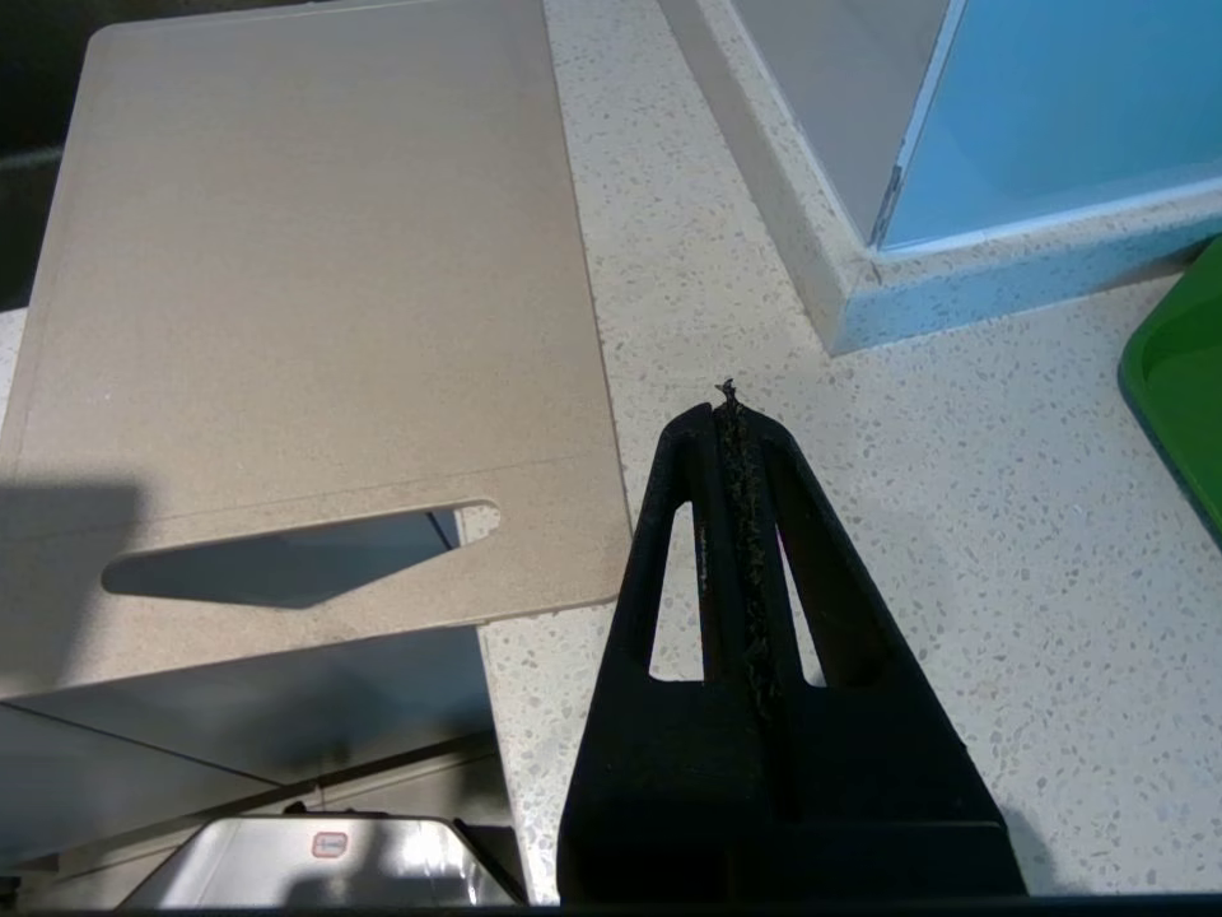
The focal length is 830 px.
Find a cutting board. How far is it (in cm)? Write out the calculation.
Pixel: (312, 293)
Edge pixels: (17, 370), (587, 279)
Size in pixels = sqrt((587 - 17)**2 + (370 - 279)**2) = 577 px
Physical size ~ 24.4 cm
Distance from the camera = focal length * physical size / size in pixels = 830 * 24.4 / 577 = 35.1 cm
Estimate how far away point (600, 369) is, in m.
0.345
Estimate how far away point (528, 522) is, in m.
0.312
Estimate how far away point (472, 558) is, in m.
0.305
